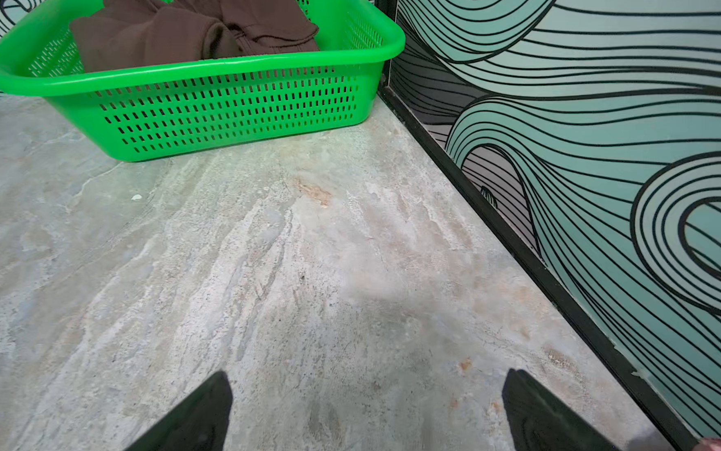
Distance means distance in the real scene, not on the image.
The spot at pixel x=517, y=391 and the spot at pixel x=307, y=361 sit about 5.5in from each other.
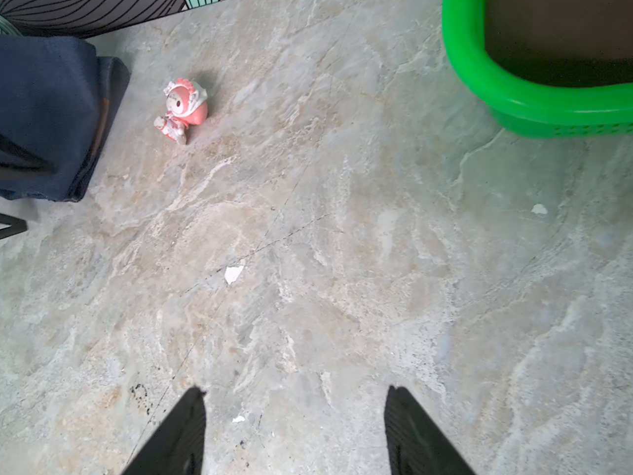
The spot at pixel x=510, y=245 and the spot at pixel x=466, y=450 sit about 5.2in from each other.
